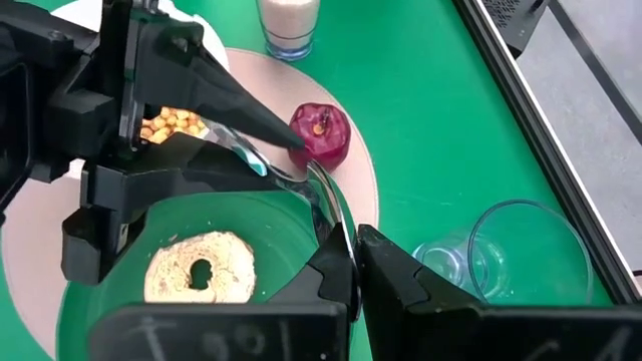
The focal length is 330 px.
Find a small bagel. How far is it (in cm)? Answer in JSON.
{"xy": [201, 266], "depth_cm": 30.5}
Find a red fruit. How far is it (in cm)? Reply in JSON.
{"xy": [321, 134], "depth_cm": 29.6}
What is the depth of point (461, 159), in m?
0.391
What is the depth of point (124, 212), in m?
0.146
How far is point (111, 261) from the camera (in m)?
0.164
